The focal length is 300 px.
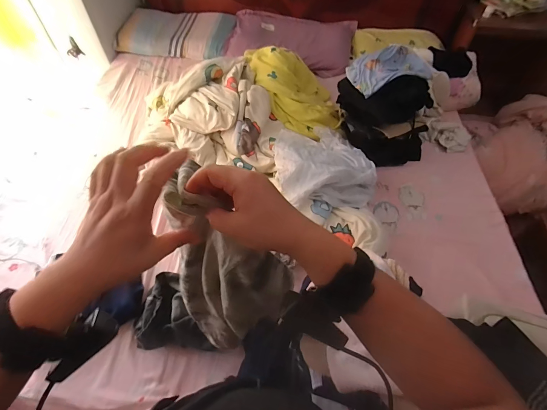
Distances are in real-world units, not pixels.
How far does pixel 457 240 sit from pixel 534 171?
1035 mm

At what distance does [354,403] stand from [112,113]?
1.439 meters

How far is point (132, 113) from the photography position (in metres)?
1.374

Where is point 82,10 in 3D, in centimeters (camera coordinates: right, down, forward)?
(-92.2, -93.9, 143.4)

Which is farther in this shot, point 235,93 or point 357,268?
point 235,93

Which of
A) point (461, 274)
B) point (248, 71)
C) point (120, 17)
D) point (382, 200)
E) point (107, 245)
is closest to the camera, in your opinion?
point (107, 245)

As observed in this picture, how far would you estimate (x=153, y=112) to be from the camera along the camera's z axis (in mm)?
1298

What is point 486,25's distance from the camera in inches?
70.97

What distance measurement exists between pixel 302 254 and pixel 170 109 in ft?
3.601

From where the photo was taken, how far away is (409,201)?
1.101 metres

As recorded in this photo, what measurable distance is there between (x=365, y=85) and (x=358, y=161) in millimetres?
256

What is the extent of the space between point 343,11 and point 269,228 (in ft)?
6.854

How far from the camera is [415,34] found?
1768mm

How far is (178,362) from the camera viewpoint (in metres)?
0.767

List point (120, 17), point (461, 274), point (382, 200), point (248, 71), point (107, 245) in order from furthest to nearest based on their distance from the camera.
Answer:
point (120, 17) > point (248, 71) > point (382, 200) > point (461, 274) > point (107, 245)

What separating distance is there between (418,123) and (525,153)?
3.062ft

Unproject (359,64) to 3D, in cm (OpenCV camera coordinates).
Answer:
(29.7, -48.3, 102.2)

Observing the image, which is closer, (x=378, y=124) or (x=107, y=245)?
(x=107, y=245)

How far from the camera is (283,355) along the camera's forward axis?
68.0cm

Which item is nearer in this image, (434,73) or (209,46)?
(434,73)

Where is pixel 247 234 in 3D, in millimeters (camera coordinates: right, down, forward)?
(-26, 29, 291)

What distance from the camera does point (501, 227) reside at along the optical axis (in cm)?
103.5

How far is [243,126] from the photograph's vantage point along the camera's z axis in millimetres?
1119
